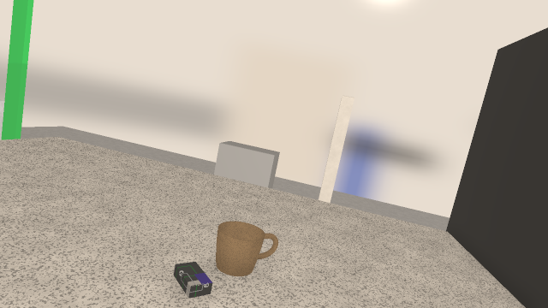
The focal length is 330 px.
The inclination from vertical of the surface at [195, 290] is 1 deg.
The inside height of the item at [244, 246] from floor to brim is 0.06 m.
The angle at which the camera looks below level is 8 deg.
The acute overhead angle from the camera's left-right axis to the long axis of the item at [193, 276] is 54 deg.
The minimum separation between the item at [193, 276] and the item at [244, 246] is 0.04 m.
